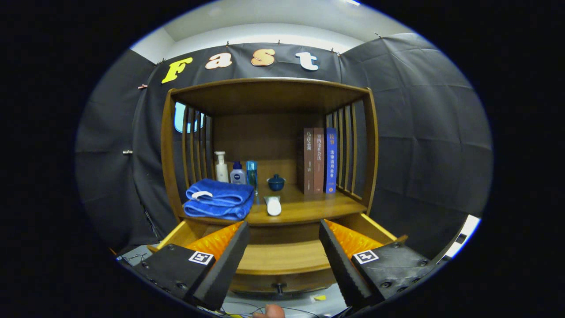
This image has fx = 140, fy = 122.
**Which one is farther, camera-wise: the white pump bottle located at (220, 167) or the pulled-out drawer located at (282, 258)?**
white pump bottle

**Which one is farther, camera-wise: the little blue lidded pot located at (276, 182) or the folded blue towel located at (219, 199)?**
little blue lidded pot

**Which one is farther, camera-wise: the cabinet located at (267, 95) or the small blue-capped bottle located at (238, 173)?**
small blue-capped bottle

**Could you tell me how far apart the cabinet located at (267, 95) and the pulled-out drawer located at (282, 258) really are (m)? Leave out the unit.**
0.514

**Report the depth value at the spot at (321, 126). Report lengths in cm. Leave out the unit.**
66.0

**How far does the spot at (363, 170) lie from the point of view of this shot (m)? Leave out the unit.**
0.927

